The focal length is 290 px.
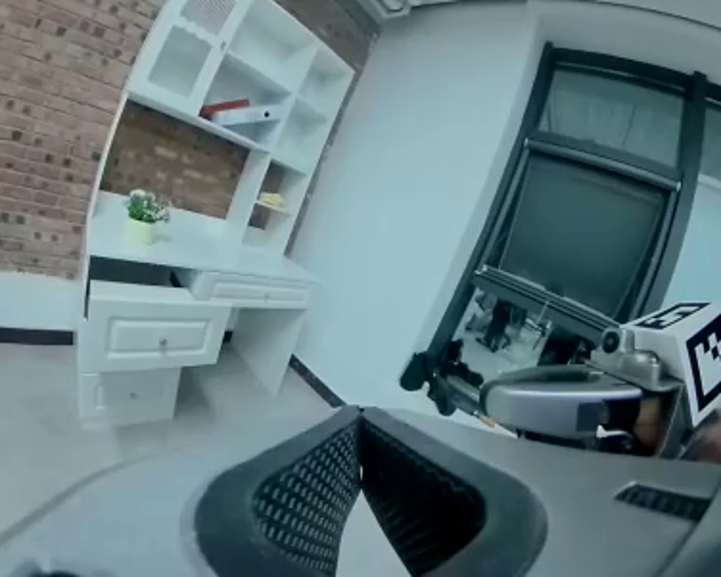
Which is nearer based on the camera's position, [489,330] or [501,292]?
[501,292]

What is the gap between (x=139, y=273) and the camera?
39.85 inches

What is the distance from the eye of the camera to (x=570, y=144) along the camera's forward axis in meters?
1.248

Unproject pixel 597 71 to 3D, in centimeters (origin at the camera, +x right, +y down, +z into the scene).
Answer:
(146.1, -128.3, 118.7)

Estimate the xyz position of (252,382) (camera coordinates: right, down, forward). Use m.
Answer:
(-0.642, 0.569, 1.644)

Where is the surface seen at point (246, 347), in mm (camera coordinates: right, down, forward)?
(-726, 388, 1775)

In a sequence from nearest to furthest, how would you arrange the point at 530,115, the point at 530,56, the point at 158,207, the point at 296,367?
the point at 158,207, the point at 530,56, the point at 530,115, the point at 296,367

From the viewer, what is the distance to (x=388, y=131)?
5.171 ft

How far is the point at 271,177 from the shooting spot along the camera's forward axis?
1.583m

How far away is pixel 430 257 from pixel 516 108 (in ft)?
3.014

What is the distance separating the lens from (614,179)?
117.2cm

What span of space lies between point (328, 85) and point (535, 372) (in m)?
1.805

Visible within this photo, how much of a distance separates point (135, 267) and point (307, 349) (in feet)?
3.710

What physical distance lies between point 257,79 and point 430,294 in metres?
1.370

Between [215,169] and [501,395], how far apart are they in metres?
1.678

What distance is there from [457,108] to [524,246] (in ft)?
2.748

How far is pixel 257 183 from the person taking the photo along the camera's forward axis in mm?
1343

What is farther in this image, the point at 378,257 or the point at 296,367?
the point at 296,367

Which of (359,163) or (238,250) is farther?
(359,163)

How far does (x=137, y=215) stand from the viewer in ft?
2.765

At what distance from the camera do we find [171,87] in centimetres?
84.0

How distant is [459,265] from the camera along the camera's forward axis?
56.35 inches

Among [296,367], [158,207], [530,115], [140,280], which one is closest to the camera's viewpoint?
[158,207]
